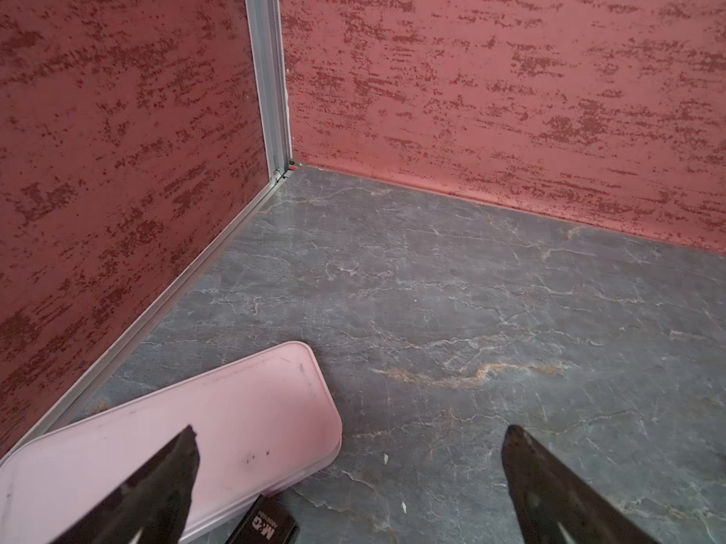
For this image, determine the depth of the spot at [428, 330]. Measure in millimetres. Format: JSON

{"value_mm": 308}

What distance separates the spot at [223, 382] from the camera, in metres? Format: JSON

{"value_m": 0.223}

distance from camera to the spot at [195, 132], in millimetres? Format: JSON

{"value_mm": 366}

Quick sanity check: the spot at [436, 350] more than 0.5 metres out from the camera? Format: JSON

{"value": false}

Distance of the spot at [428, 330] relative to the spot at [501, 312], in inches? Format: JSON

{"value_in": 3.4}

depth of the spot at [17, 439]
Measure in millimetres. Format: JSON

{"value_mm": 251}

